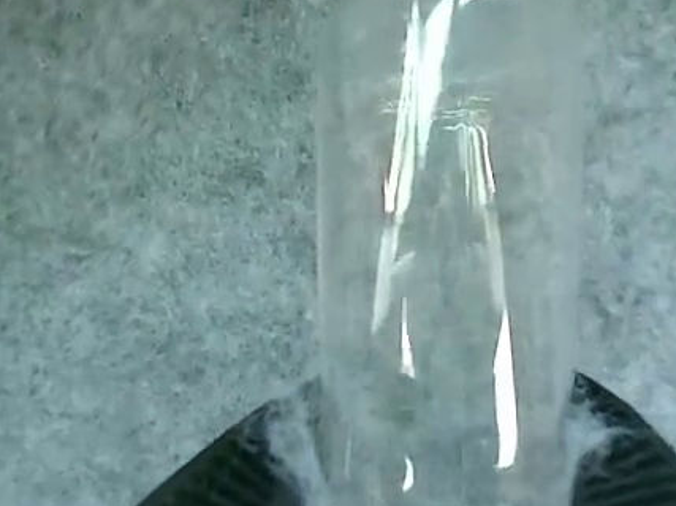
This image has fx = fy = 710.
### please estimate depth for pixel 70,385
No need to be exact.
I'd estimate 6 in.

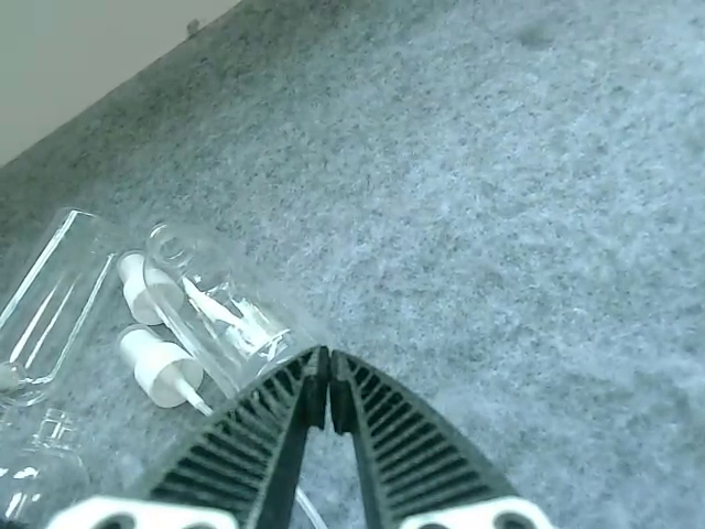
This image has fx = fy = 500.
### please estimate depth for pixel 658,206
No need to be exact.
I'd estimate 7 in.

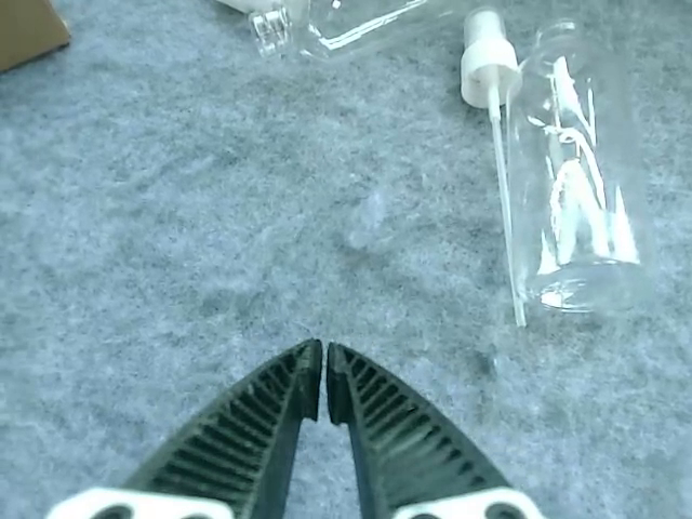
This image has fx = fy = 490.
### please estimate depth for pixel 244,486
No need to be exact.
I'd estimate 3 in.

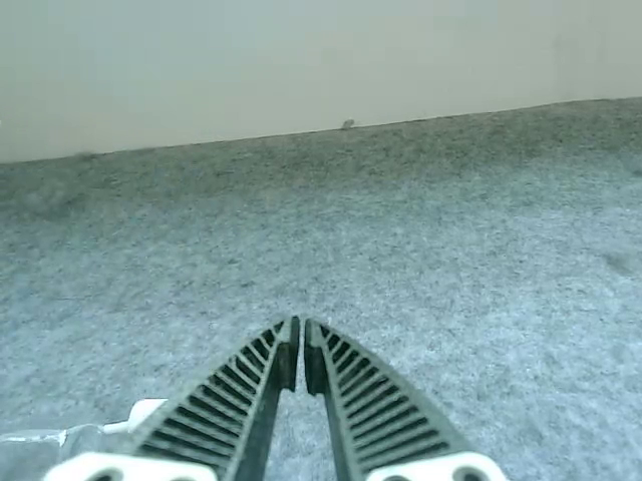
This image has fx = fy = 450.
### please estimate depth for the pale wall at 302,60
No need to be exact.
I'd estimate 16 in.

